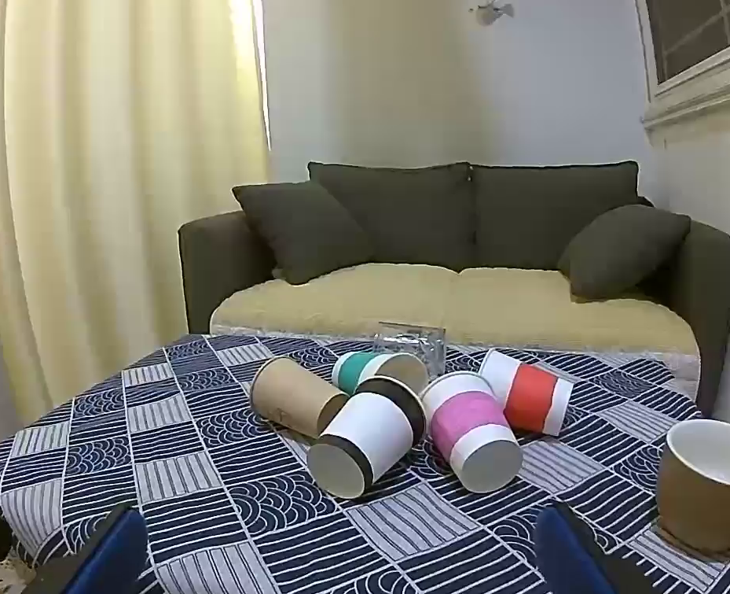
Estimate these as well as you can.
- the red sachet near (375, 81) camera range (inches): Not in view
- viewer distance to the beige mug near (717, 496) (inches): 9.1
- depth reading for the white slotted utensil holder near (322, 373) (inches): Not in this picture
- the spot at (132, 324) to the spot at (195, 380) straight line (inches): 29.8
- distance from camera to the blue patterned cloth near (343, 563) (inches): 11.1
